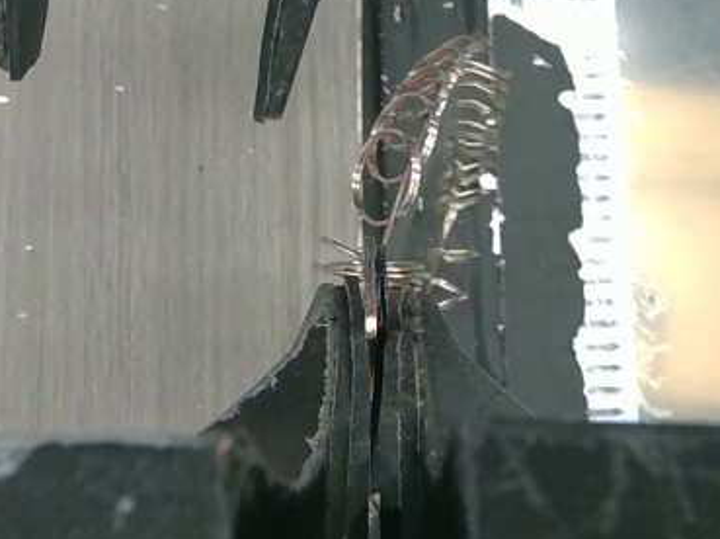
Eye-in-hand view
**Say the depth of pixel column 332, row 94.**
15.8 inches

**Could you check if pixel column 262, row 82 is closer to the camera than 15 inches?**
yes

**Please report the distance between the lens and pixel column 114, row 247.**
15.8 inches

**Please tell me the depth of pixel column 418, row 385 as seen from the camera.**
3.7 inches

